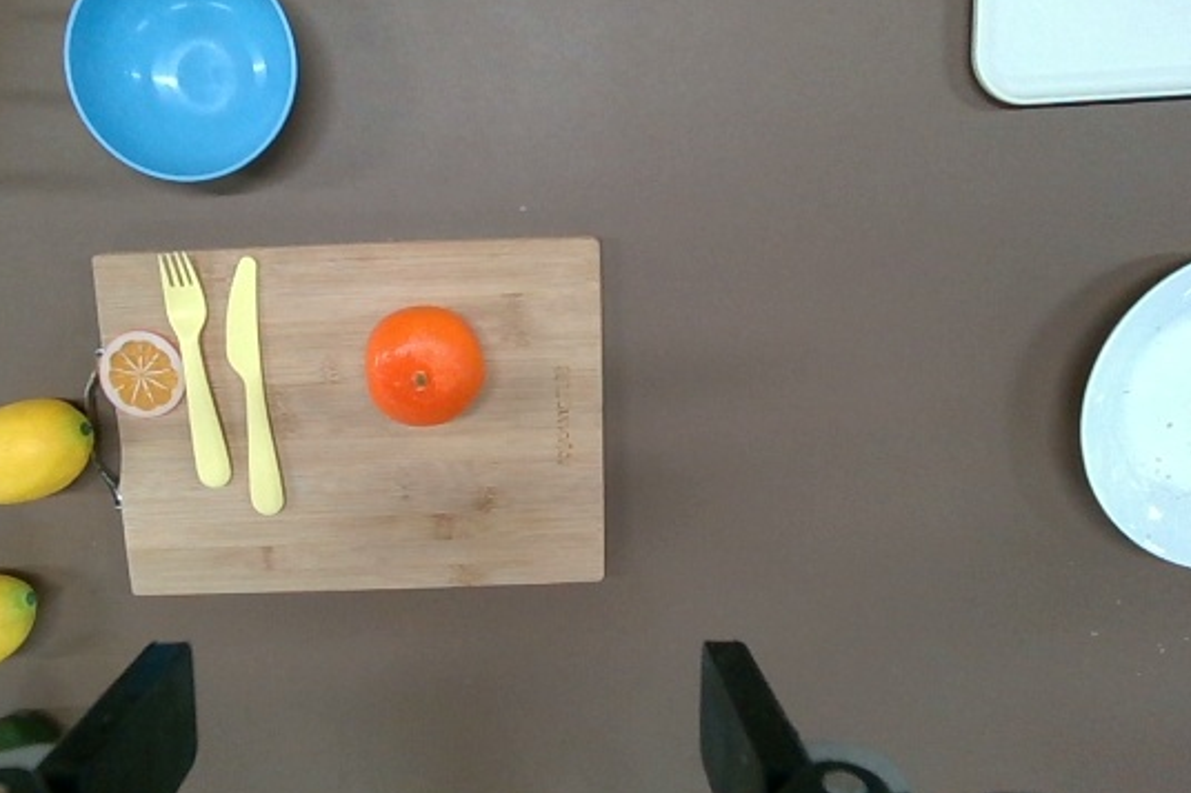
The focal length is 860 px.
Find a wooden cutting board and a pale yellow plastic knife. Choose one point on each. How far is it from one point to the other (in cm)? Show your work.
Wooden cutting board: pixel (485, 498), depth ≈ 58.7 cm
Pale yellow plastic knife: pixel (243, 320), depth ≈ 56.1 cm
Offset across the image ≈ 19.8 cm
Depth offset = 58.7 - 56.1 = 2.6 cm
Total distance = sqrt(offset across the image^2 + depth offset^2) = sqrt(19.8^2 + 2.6^2) = 20.0 cm
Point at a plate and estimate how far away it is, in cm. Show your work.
Pixel: (1147, 392)
Edges: (1144, 296), (1144, 547)
Apparent span = 547 - 296 = 251 px
Physical span ≈ 17.4 cm
Depth = focal length * physical span / apparent span = 860 * 17.4 / 251 = 59.6 cm
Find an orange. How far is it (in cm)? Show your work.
Pixel: (425, 369)
Edges: (367, 366), (485, 366)
Apparent span = 485 - 367 = 118 px
Physical span ≈ 7.2 cm
Depth = focal length * physical span / apparent span = 860 * 7.2 / 118 = 52.5 cm
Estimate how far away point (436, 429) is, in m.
0.578
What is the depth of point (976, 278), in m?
0.576
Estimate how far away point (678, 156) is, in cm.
56.0
